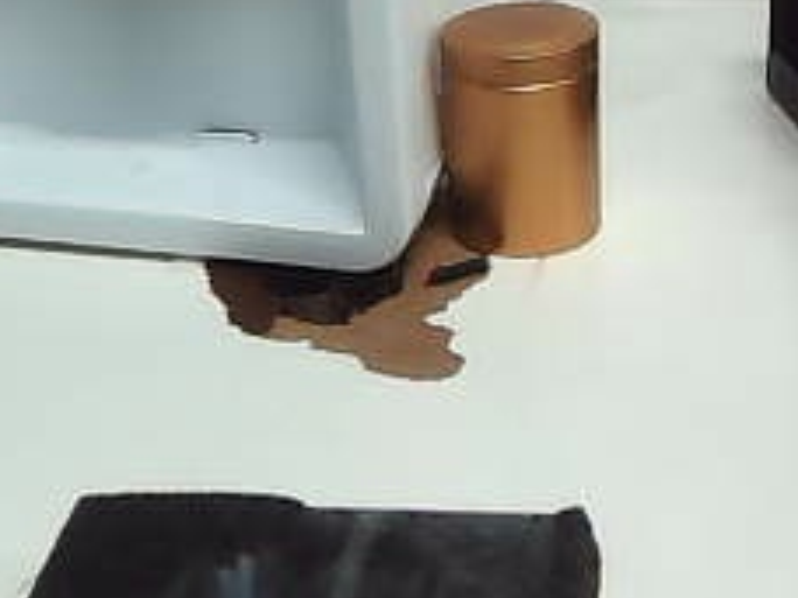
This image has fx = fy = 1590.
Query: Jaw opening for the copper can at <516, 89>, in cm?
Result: 4.4
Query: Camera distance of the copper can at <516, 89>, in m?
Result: 0.452
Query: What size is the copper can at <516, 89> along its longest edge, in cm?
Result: 7.4
